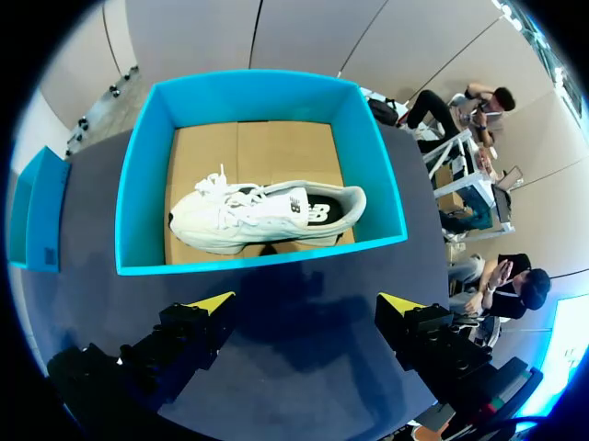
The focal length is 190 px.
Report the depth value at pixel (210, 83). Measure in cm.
roughly 22.7 cm
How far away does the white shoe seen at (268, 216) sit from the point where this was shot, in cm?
roughly 22.5 cm
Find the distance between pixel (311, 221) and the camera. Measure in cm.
roughly 30.6 cm
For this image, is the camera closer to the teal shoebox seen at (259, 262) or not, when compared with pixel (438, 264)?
yes
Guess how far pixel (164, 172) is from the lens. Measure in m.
roughly 0.277 m
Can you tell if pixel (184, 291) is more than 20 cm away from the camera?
yes
